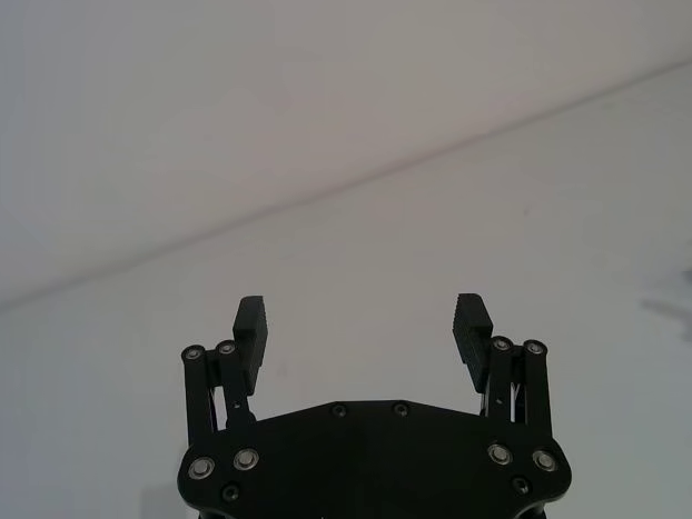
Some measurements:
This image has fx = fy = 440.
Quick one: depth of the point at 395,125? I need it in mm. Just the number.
449
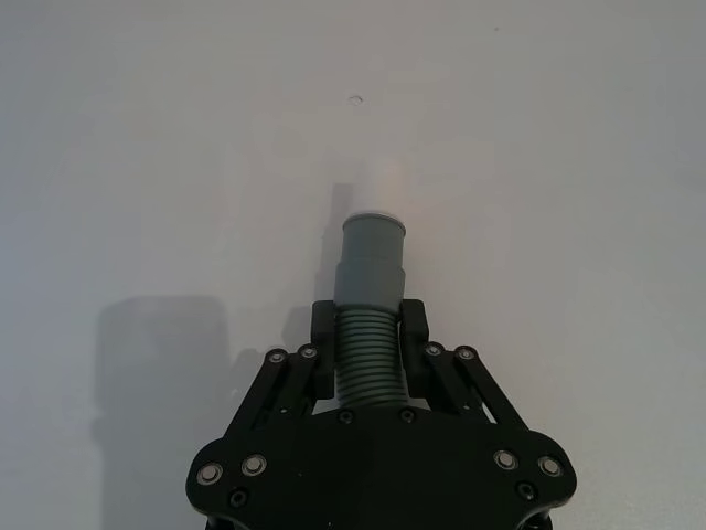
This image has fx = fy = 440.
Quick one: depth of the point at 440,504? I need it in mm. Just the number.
94
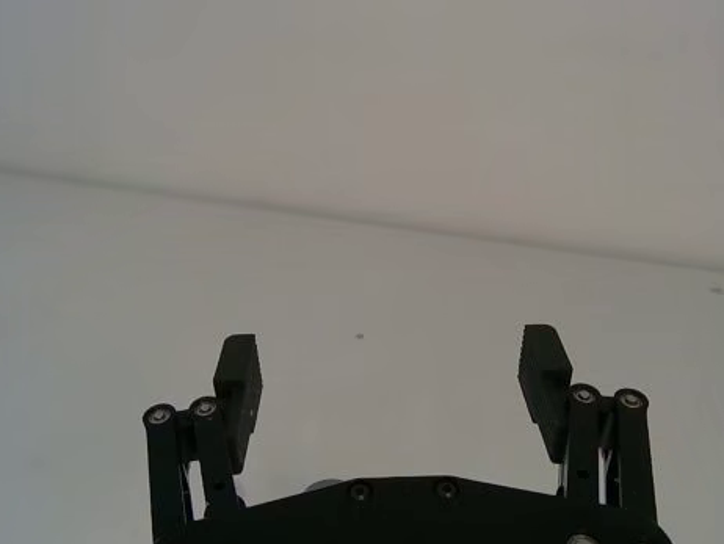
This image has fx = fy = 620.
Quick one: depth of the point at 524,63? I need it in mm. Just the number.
450
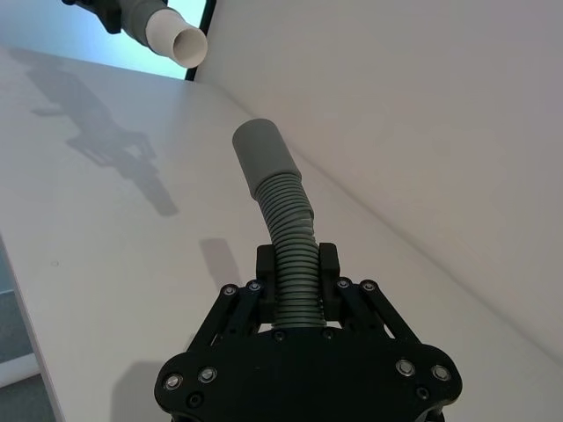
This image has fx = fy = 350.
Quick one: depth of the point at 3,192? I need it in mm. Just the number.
348
